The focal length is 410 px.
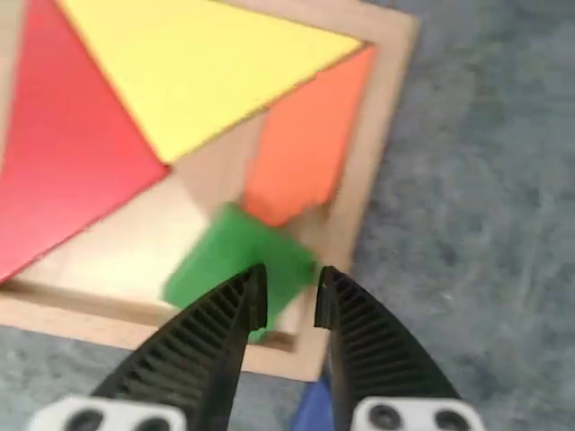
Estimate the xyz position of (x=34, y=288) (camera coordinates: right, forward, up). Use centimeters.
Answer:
(-9.0, 14.8, -2.8)

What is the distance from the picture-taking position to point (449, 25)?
0.137m

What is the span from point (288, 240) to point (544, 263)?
96mm

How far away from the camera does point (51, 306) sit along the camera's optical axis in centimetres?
14.2

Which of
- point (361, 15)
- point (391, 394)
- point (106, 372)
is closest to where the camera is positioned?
point (391, 394)

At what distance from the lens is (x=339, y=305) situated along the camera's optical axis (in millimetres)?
109

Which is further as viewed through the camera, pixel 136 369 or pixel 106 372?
pixel 106 372

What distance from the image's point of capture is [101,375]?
6.05 inches

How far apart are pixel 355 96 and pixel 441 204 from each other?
0.050 metres

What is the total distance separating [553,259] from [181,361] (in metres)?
0.137

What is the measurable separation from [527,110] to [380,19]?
6.1 cm

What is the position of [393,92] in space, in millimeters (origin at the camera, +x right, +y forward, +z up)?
(36, 134, 39)

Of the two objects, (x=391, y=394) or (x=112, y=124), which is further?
(x=112, y=124)

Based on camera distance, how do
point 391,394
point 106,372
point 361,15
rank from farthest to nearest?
point 106,372 > point 361,15 > point 391,394

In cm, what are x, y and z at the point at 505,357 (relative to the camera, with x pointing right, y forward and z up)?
(8.4, 15.5, -5.6)

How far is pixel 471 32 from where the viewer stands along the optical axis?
0.452 ft

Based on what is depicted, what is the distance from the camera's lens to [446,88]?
140 millimetres

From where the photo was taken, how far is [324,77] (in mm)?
132

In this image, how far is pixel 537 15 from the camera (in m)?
0.137

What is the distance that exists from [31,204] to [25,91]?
3.7 centimetres

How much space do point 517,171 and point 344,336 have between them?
0.310ft

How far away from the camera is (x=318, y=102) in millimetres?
134
